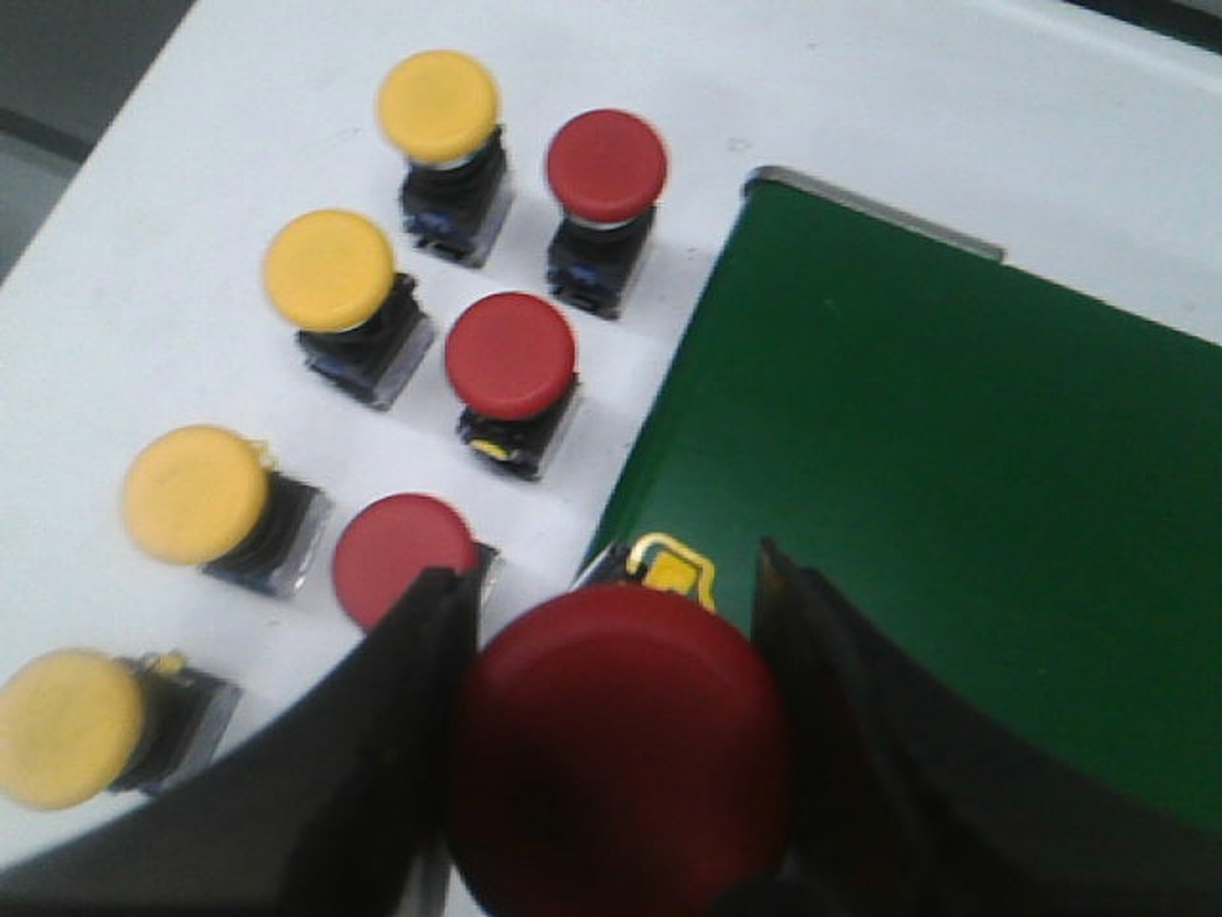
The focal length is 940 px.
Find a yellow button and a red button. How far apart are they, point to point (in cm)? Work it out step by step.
Yellow button: pixel (440, 100), depth ≈ 29.5 cm
Red button: pixel (604, 157), depth ≈ 28.9 cm
Offset across the image ≈ 5.5 cm
Depth offset = 29.5 - 28.9 = 0.6 cm
Straight-line distance = √(offset across the image² + depth offset²) = √(5.5² + 0.6²) = 5.5 cm
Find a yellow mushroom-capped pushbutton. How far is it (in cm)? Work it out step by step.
Location: (197, 488)
Edges: (159, 559), (229, 429)
Span in the image = √((229 - 159)² + (559 - 429)²) = 148 px
Real span ≈ 3.9 cm
Distance from the camera = focal length · real span / span in the image = 940 · 3.9 / 148 = 24.8 cm
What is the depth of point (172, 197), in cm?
36.8
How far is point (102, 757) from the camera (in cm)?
23.6
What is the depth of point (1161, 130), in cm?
38.3
